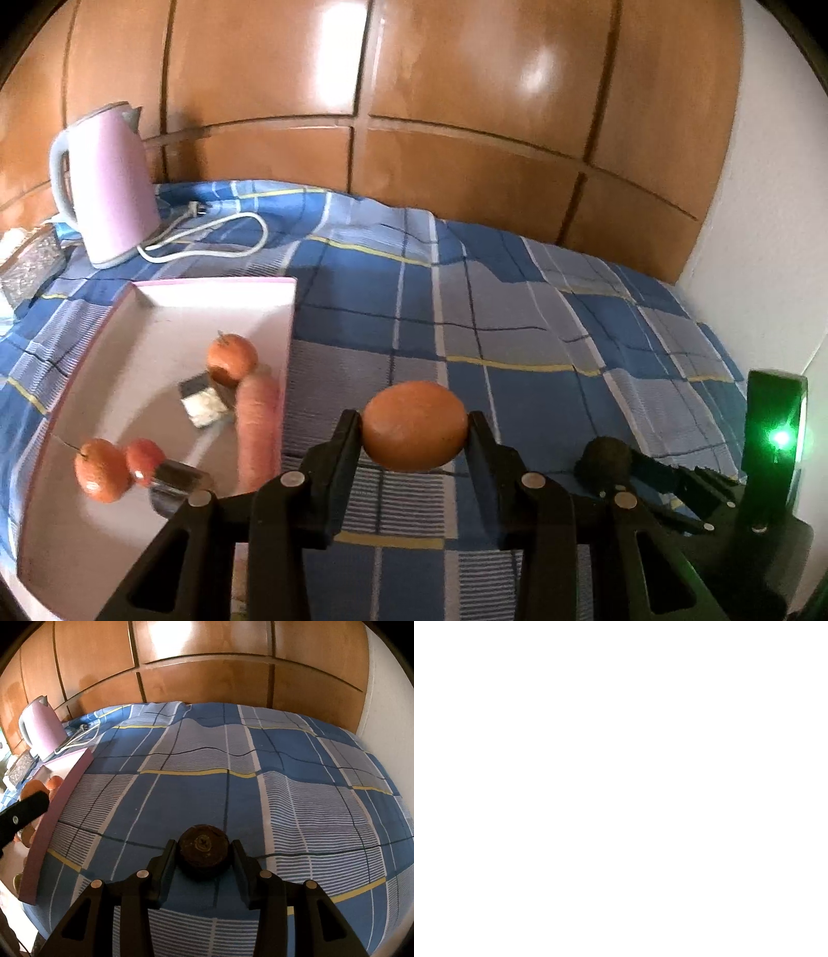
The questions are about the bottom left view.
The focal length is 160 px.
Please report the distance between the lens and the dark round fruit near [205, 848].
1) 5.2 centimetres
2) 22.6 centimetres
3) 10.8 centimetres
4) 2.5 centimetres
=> 3
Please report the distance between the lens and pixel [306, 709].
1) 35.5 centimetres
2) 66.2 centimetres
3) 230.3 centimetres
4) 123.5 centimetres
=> 1
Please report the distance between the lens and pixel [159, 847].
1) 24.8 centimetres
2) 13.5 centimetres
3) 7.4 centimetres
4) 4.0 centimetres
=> 2
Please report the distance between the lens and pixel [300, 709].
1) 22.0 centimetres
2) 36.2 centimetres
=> 2
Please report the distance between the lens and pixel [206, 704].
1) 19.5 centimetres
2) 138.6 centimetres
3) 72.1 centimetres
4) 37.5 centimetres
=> 4
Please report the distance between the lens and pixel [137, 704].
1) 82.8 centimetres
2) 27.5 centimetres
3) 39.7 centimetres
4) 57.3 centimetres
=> 3
